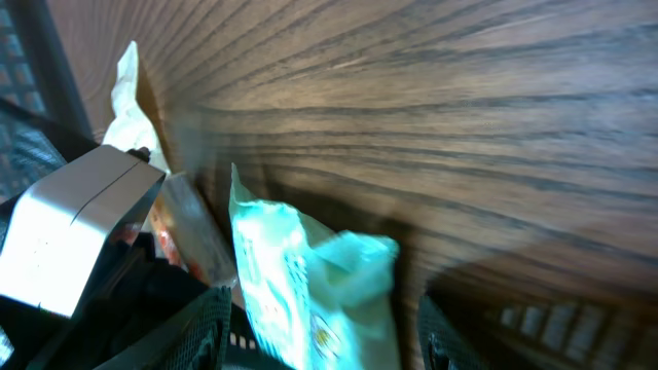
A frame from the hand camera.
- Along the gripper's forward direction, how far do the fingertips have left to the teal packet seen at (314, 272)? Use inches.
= 0.2
